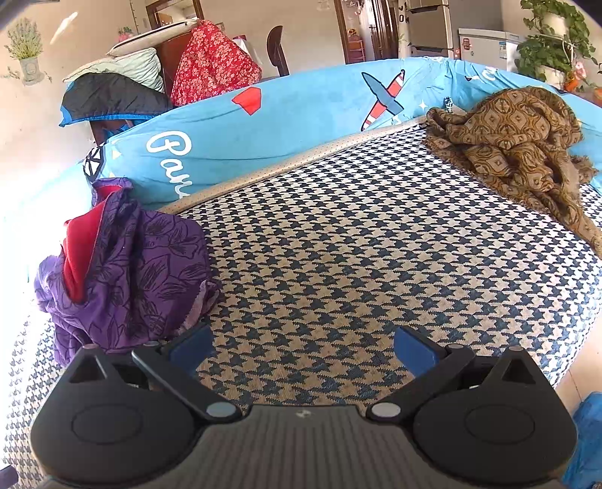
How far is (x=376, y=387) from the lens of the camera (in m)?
0.215

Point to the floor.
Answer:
(579, 380)

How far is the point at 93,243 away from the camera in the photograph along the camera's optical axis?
28.7cm

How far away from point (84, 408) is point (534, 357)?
320mm

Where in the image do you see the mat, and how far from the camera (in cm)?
(376,263), 31.5 cm

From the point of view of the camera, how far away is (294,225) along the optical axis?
1.279 ft

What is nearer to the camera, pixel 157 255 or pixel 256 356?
pixel 256 356

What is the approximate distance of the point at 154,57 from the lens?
35.23 inches

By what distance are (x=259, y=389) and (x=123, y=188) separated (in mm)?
363

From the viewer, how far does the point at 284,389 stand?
230mm

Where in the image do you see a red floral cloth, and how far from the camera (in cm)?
(211, 64), 97.2 cm

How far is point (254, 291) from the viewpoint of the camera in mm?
322

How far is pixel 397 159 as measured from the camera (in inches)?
18.48

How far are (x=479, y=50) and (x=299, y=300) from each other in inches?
78.28

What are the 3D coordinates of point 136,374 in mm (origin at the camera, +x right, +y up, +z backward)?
(-54, -37, -74)

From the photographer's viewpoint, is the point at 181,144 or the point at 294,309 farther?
the point at 181,144

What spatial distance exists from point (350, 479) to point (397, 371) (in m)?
0.206

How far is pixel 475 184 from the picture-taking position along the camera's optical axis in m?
0.380

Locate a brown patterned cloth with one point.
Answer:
(519,147)

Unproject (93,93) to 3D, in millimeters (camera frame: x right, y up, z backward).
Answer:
(-951, 765, -828)

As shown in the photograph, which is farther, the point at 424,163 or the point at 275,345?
the point at 424,163
